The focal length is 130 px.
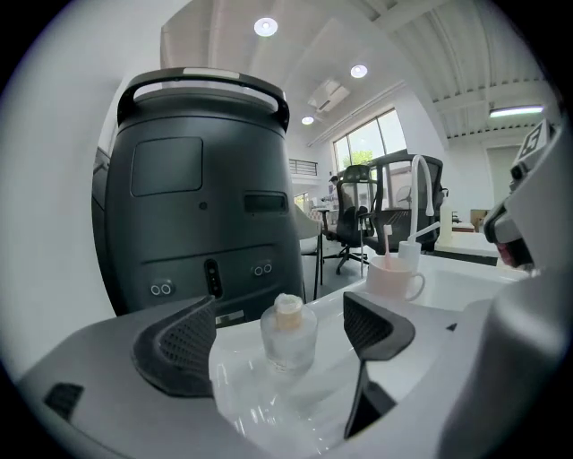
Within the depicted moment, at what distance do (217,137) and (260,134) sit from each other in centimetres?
11.1

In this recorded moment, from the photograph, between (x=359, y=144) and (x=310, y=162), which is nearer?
(x=359, y=144)

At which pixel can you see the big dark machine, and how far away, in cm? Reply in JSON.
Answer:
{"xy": [206, 179], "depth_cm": 24.1}

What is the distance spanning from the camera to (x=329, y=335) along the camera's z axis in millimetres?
173

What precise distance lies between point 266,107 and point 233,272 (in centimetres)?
45.1

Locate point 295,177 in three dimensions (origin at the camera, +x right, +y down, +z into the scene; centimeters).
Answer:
(48.8, -249.6, 604.6)

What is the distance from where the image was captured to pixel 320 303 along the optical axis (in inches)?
9.50

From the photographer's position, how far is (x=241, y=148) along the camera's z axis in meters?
0.275

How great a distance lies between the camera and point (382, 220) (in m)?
0.753

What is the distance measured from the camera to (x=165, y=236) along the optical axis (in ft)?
0.685

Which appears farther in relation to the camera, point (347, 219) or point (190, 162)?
point (347, 219)

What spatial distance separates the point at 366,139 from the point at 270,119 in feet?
19.693

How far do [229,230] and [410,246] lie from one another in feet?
1.321

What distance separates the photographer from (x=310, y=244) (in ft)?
3.134

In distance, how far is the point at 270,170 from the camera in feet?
1.058

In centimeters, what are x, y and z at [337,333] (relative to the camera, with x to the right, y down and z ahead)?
(8.3, 16.2, 17.6)

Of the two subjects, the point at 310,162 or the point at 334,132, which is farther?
the point at 310,162

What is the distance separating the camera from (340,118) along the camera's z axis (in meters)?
4.158
